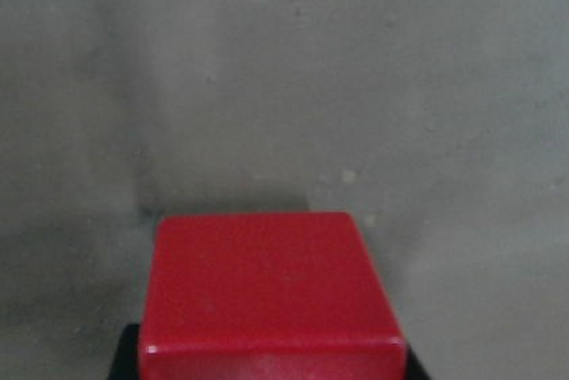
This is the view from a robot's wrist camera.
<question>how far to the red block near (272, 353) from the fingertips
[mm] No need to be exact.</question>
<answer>43</answer>
